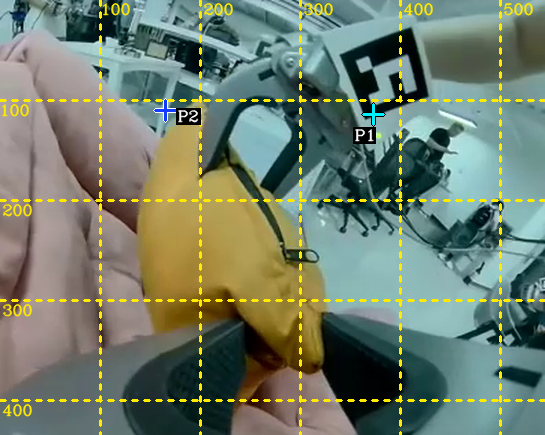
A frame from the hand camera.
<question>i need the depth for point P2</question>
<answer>155.3 centimeters</answer>
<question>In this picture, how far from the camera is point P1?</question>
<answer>15.2 centimeters</answer>
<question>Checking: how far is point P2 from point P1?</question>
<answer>190.2 centimeters</answer>
